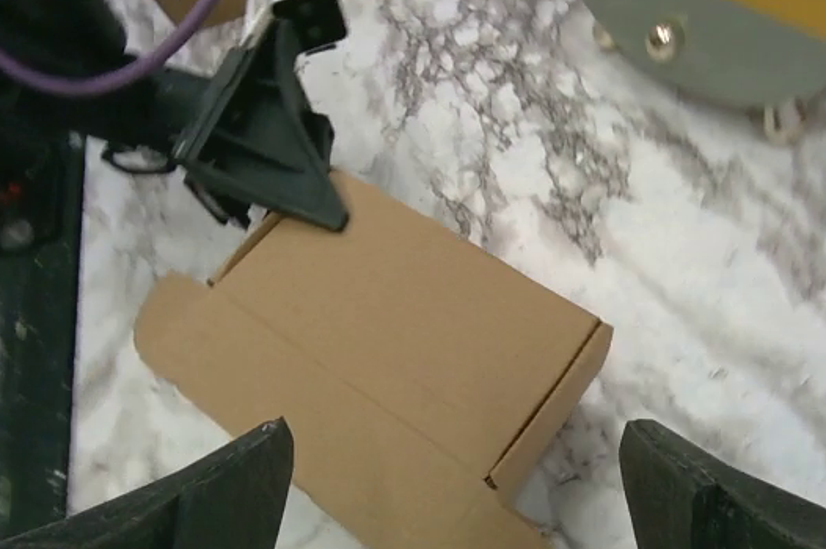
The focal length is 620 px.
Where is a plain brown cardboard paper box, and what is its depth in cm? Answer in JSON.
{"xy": [423, 369], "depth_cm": 28.4}
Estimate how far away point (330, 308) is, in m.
0.304
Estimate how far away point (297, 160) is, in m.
0.327
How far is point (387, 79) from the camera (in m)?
0.513
